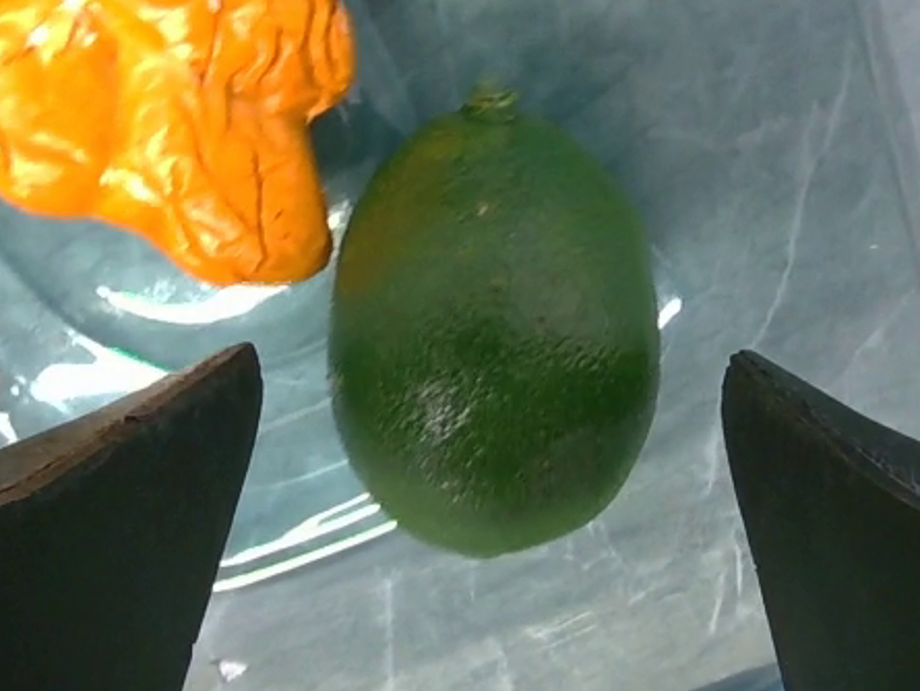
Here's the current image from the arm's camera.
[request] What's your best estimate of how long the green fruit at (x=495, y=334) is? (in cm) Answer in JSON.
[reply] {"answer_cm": 8.2}
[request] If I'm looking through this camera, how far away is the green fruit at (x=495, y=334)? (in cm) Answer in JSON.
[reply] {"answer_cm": 13.0}
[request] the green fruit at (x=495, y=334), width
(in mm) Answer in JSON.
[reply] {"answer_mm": 58}
